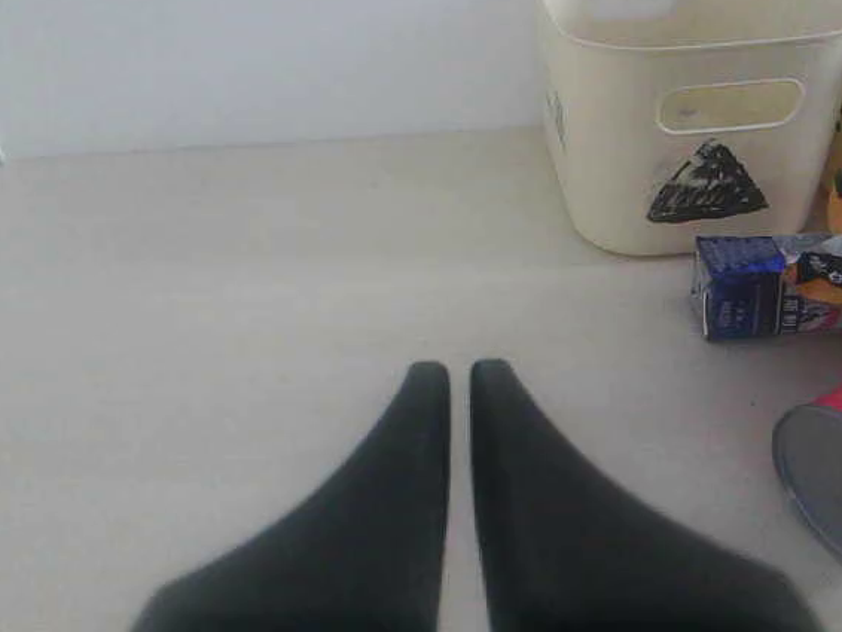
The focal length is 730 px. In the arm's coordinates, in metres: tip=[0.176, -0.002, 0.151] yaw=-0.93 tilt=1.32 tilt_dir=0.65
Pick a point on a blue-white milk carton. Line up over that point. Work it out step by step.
Blue-white milk carton: pixel (741, 287)
Going straight down, the gripper lands: below the picture
Gap right in the picture ≈ 0.140 m
Gap up in the picture ≈ 0.220 m
Picture right, in the arm's axes = (cos(yaw), sin(yaw)) = (cos(-0.93), sin(-0.93)) = (0.598, -0.802)
Picture up, in the arm's axes = (-sin(yaw), cos(yaw)) = (0.802, 0.598)
Move = gap right · picture right + gap up · picture up = 0.140 · (0.598, -0.802) + 0.220 · (0.802, 0.598) = (0.260, 0.019) m
Target = tip + move = (0.176, -0.002) + (0.260, 0.019) = (0.436, 0.017) m
Distance to move = √(0.260² + 0.019²) = 0.261 m
Already lined up (within 0.02 m)? 0.261 ≥ 0.02, so no
